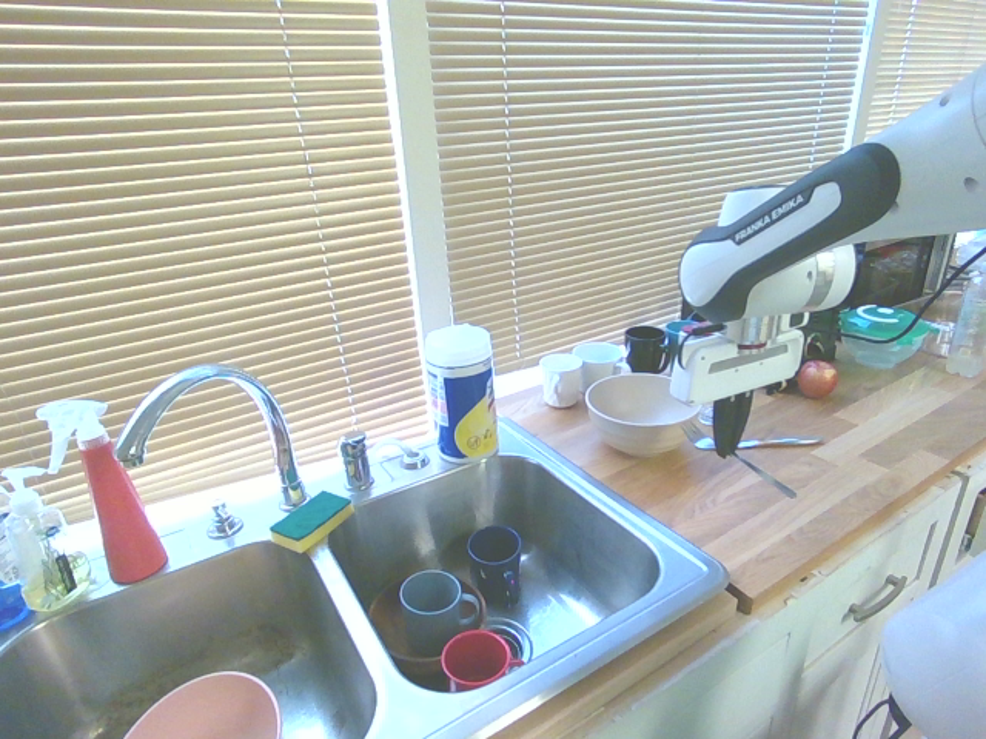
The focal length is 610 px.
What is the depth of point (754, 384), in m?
0.799
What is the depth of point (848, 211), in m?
0.472
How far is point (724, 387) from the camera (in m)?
0.776
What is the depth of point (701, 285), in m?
0.627
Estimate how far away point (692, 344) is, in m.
0.747
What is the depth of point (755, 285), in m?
0.588
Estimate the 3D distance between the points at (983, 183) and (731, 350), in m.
0.362
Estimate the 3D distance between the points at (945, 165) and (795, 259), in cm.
12.8
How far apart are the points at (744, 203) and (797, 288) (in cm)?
13.4
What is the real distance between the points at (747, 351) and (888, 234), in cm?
29.4
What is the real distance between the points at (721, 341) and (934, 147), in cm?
35.9
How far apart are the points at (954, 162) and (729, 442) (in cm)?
47.4
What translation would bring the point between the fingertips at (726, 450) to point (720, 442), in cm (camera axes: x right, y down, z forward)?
-1.1, -1.1, -0.7
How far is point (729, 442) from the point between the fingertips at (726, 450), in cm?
2.4
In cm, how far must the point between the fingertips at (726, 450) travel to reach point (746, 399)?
8.1
